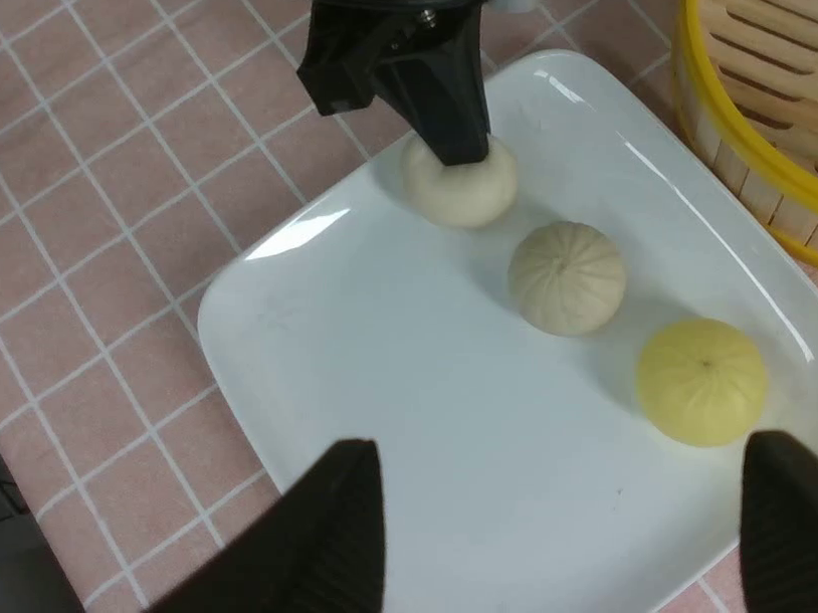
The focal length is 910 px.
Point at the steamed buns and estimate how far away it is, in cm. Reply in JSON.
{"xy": [568, 276], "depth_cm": 39.4}
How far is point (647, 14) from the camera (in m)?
0.484
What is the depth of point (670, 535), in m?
0.393
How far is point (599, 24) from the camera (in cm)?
48.5
